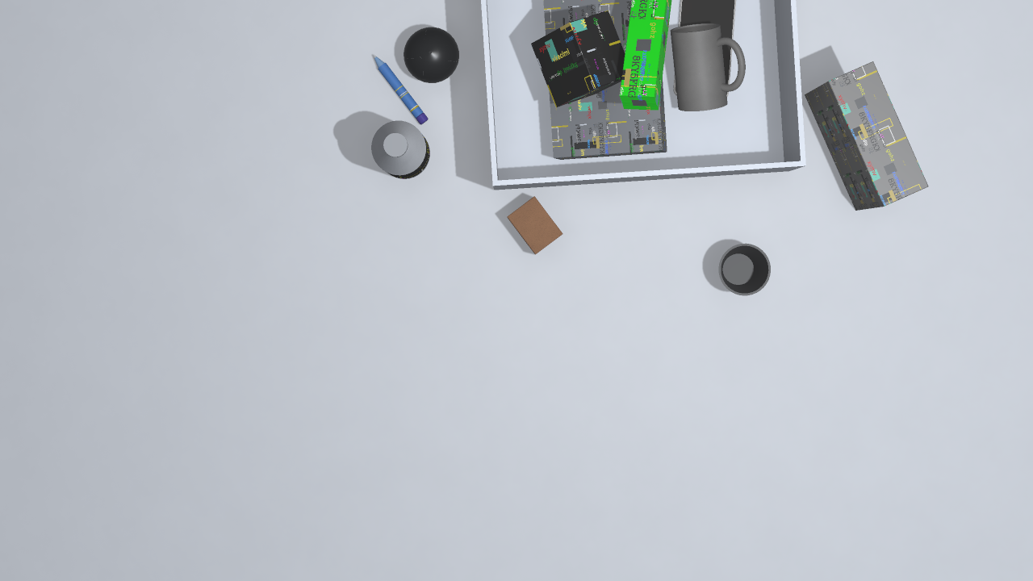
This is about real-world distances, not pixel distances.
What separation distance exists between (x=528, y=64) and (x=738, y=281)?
408 millimetres

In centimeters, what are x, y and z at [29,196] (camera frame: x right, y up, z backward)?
(-65.9, 12.7, -291.5)

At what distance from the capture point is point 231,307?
2.92 meters

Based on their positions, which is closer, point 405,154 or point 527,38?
point 405,154

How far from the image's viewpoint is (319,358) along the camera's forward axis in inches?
114.88

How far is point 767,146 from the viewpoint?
2911mm

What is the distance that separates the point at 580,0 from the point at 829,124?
0.36 m

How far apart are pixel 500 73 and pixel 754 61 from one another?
344 millimetres

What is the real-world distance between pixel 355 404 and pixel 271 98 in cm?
42.9

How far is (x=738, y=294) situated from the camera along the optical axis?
2.83 m

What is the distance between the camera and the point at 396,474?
292.0 cm

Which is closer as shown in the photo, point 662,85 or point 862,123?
point 862,123

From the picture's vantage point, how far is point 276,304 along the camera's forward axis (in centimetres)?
291.7

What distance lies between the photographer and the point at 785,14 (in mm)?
2799

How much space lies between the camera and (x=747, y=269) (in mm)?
2912

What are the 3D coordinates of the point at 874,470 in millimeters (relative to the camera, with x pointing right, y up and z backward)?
(485, -245, -2920)

